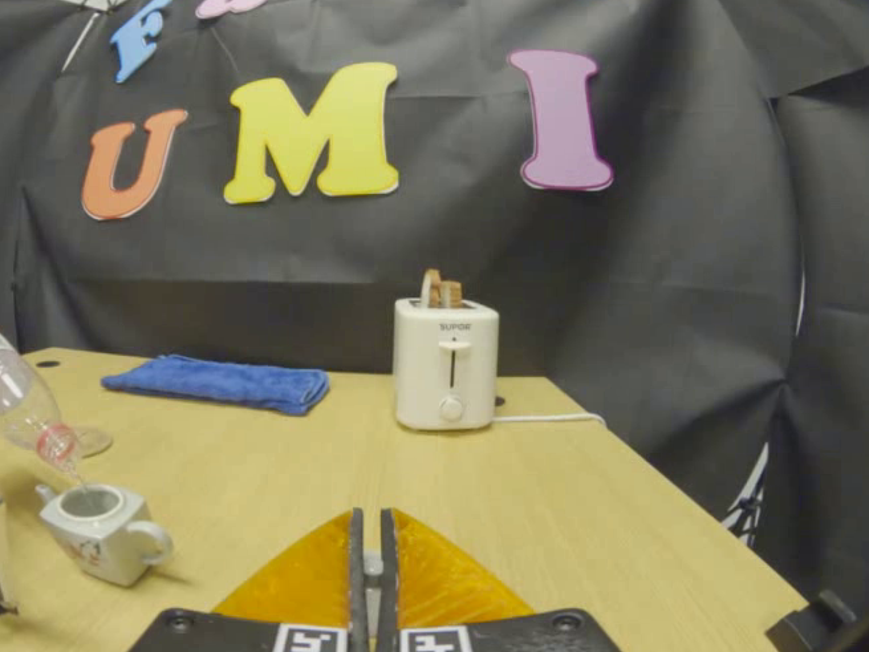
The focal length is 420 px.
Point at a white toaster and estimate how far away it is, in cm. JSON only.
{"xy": [447, 363], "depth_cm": 49.4}
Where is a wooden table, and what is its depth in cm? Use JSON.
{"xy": [587, 527], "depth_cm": 26.9}
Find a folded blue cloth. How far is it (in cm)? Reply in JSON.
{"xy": [222, 384], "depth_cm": 60.9}
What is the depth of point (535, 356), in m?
0.724
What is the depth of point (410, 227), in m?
0.707
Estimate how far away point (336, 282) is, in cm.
75.4
